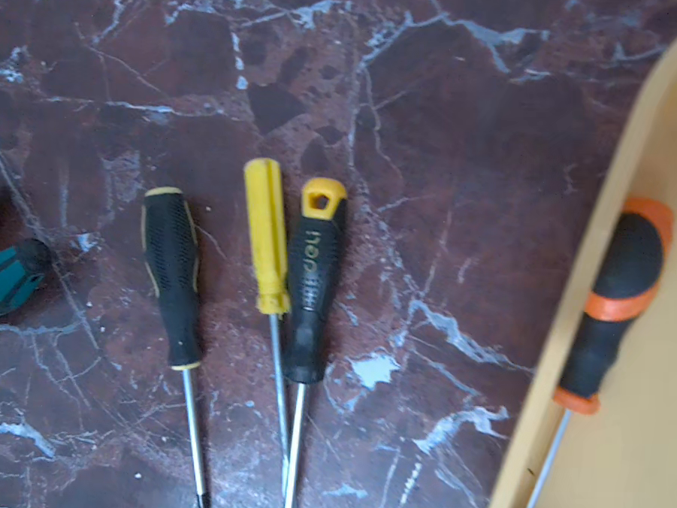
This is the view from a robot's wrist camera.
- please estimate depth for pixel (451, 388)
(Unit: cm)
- About 23 cm
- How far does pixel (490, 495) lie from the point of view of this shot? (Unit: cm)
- About 22 cm
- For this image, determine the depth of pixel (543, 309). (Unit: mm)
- About 221 mm
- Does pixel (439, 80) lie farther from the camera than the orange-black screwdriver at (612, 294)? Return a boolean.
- True
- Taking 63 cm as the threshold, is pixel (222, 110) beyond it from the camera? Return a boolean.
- False
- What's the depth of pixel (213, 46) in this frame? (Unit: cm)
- About 26 cm
